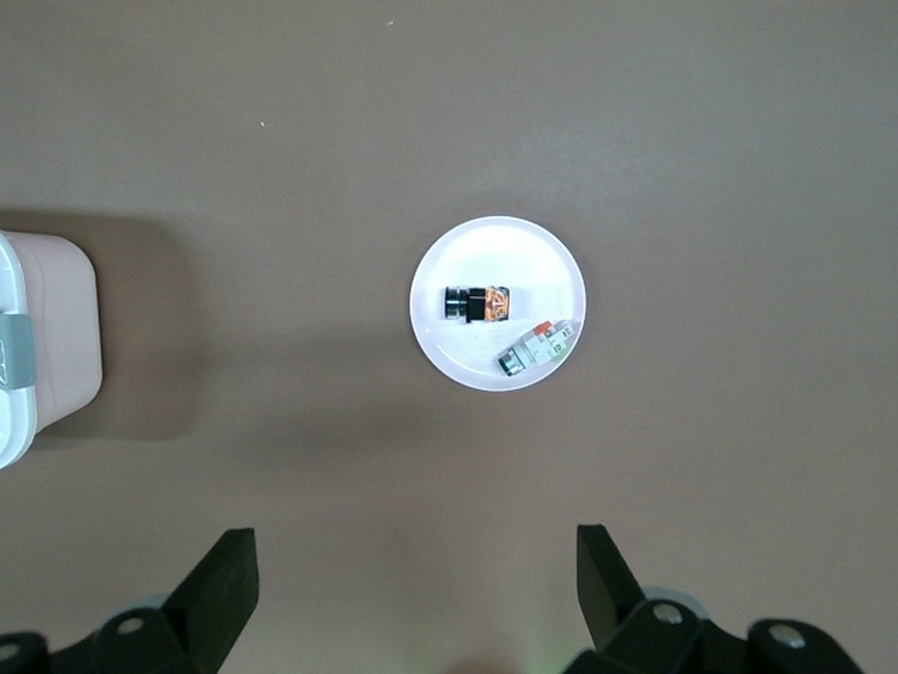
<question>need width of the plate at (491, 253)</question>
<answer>186 mm</answer>
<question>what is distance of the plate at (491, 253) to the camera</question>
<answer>576 mm</answer>
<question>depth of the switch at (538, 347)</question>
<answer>559 mm</answer>
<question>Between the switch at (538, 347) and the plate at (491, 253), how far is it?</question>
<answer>111 mm</answer>
